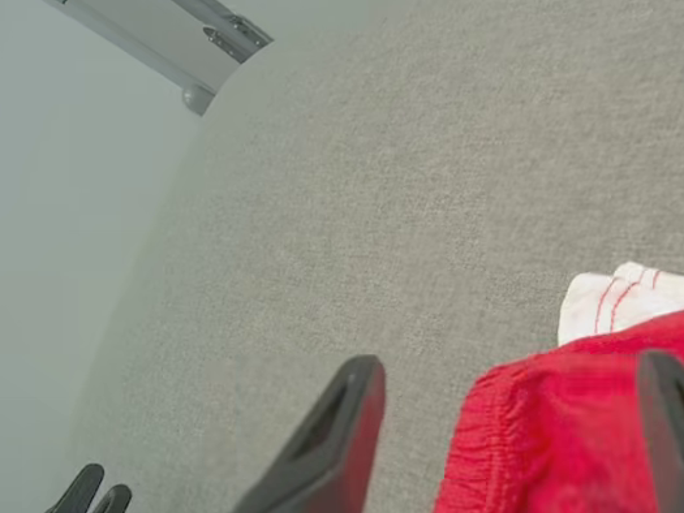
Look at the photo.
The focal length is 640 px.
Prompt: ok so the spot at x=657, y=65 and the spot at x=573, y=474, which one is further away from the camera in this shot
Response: The spot at x=657, y=65.

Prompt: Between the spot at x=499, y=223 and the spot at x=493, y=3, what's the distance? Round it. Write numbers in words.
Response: Fifteen centimetres.

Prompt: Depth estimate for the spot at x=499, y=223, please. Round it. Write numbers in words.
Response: Twenty-seven centimetres.

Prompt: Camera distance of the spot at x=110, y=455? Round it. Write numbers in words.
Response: Forty-six centimetres.

